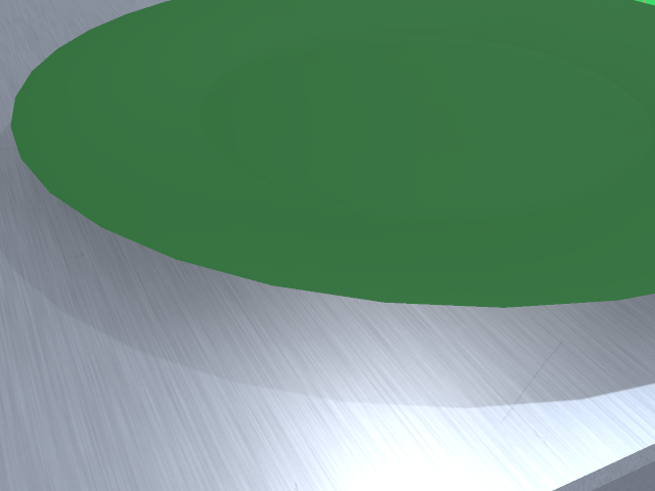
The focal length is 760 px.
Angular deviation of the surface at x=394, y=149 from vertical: 90 deg
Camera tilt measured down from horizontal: 33 deg
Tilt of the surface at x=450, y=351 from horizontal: 0 deg
